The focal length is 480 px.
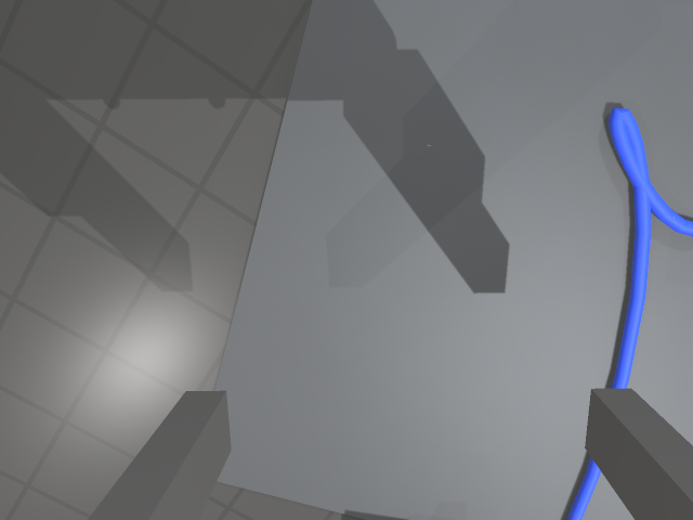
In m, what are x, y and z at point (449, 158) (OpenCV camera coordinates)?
(0.039, -0.038, 0.178)

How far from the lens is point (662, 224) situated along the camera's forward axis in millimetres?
180

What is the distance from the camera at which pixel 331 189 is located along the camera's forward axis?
0.184m

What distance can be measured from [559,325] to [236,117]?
15.1 cm

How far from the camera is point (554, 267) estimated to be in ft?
0.615

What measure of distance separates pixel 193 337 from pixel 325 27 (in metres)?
0.132

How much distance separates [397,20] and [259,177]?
0.075 m

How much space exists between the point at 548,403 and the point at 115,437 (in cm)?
19.2

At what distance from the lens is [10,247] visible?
0.654 ft

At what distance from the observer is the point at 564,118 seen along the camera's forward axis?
0.564 ft

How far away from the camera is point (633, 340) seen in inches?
7.41

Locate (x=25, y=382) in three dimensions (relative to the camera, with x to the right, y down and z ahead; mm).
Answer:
(-138, 53, 217)

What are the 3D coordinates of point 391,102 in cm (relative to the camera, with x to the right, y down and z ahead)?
(1.6, -5.7, 17.4)

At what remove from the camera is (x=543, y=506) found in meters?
0.219

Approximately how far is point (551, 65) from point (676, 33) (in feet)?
0.143

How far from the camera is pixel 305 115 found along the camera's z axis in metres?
0.177

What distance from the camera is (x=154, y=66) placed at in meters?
0.177
